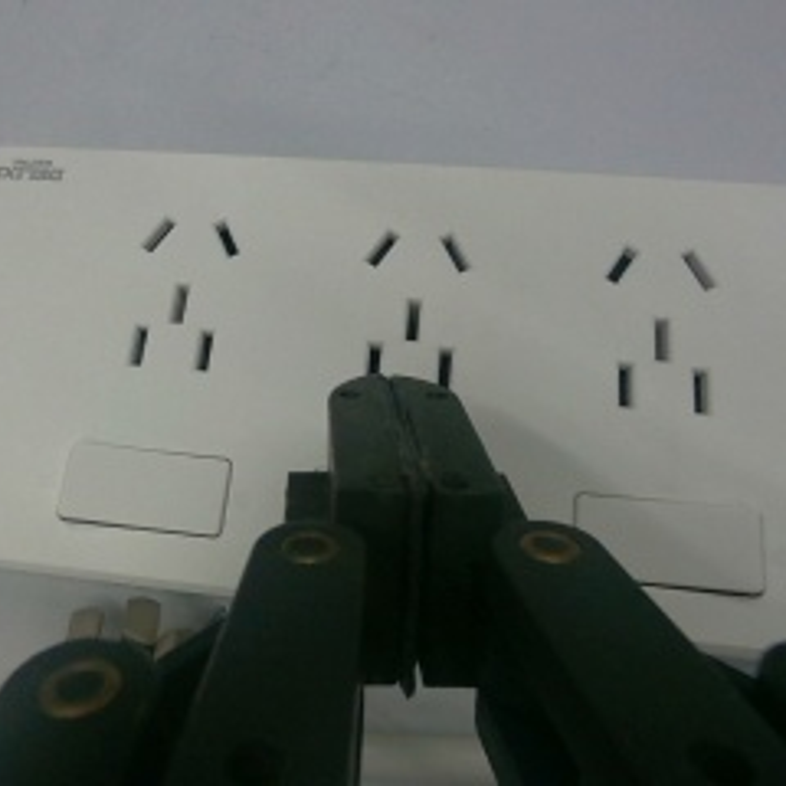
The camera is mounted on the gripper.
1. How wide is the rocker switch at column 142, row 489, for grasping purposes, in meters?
0.014 m
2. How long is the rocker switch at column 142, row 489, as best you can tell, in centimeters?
3.0 cm
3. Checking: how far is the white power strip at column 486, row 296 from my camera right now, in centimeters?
13.2 cm
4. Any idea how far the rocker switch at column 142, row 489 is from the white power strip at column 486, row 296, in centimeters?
7.1 cm
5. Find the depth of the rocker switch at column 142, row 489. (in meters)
0.126 m
